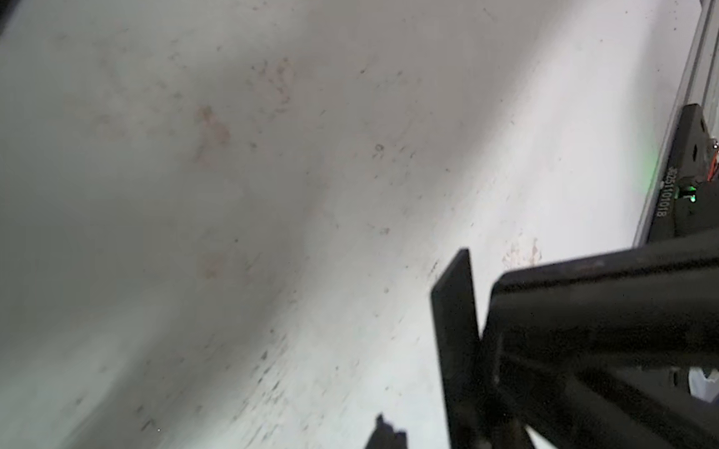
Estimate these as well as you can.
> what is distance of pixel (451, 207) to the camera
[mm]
191
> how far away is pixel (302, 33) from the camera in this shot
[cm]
15.1
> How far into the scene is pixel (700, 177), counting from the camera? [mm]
362
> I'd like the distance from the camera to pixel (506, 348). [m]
0.094
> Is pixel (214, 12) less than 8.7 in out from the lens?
Yes.
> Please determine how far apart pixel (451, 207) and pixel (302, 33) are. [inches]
3.0
